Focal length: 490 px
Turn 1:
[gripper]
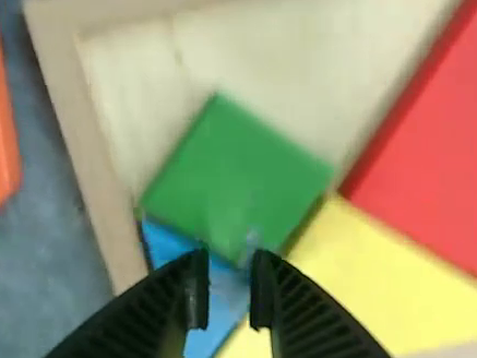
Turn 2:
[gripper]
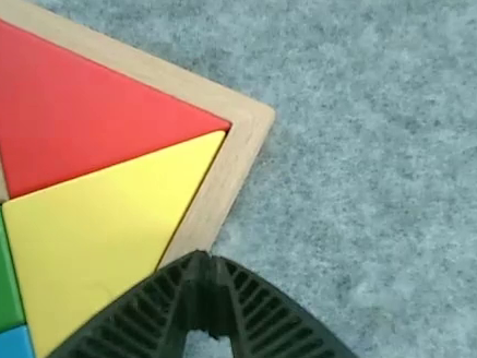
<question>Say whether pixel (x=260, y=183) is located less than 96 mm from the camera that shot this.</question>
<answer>no</answer>
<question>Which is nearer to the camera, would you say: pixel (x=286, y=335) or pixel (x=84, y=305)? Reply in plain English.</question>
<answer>Looking at pixel (x=286, y=335) and pixel (x=84, y=305), what sits nearer the lens is pixel (x=286, y=335).</answer>
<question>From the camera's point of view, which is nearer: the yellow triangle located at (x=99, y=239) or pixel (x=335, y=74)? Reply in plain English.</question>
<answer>Comparing how far the yellow triangle located at (x=99, y=239) and pixel (x=335, y=74) are from the camera, the nearer is the yellow triangle located at (x=99, y=239).</answer>
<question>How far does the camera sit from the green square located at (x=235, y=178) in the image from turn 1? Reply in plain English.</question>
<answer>As far as I can tell, the green square located at (x=235, y=178) in the image from turn 1 is 120 mm from the camera.</answer>
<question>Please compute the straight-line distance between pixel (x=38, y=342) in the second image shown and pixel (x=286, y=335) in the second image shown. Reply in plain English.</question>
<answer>The Euclidean distance from pixel (x=38, y=342) in the second image shown to pixel (x=286, y=335) in the second image shown measures 73 mm.</answer>
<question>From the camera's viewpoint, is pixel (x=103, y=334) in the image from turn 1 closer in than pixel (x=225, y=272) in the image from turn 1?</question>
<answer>yes</answer>
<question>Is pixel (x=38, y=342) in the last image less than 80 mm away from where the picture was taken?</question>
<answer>no</answer>
